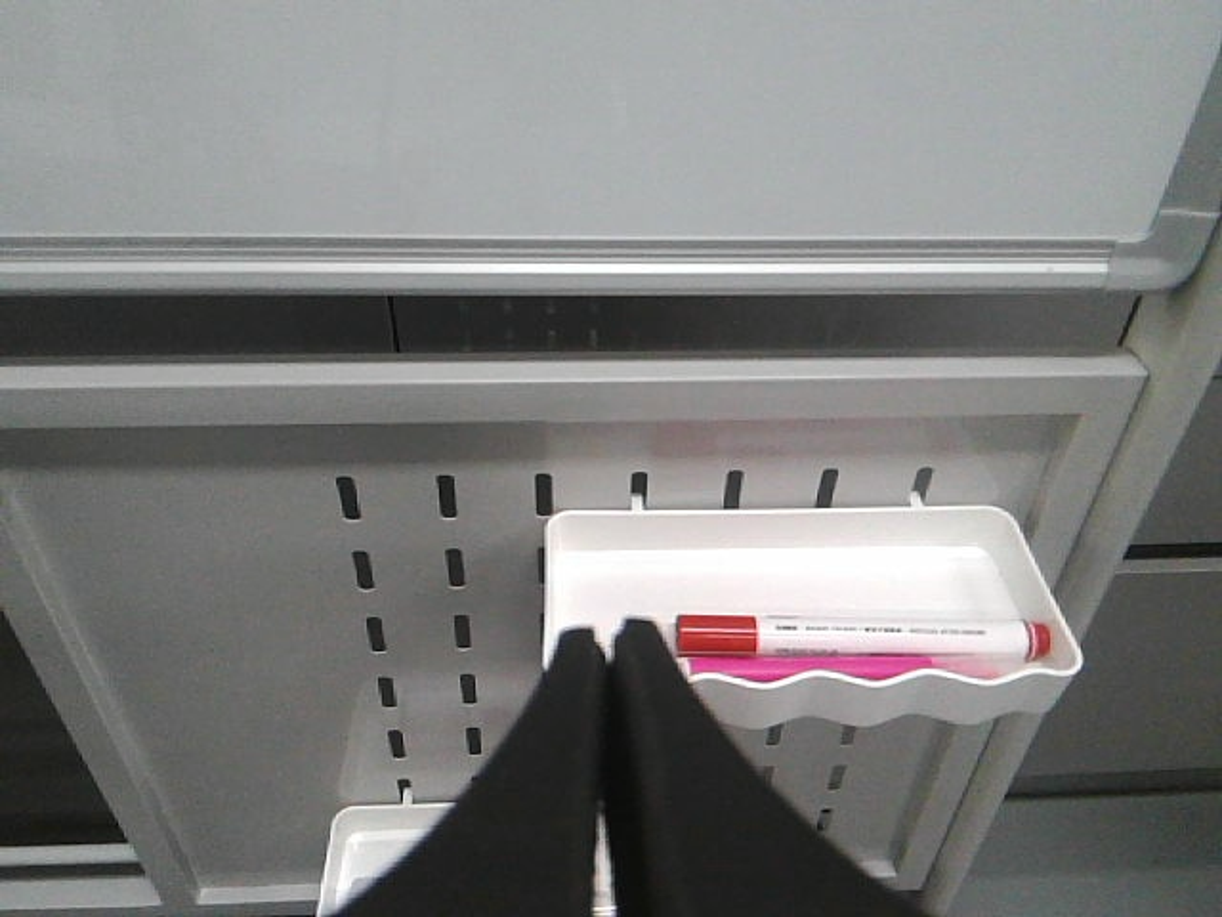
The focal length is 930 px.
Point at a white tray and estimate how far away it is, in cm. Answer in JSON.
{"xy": [923, 562], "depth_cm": 39.0}
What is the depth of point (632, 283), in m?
0.32
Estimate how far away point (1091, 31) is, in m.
0.28
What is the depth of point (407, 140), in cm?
28.7
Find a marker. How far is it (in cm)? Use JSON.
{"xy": [701, 635], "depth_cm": 35.1}
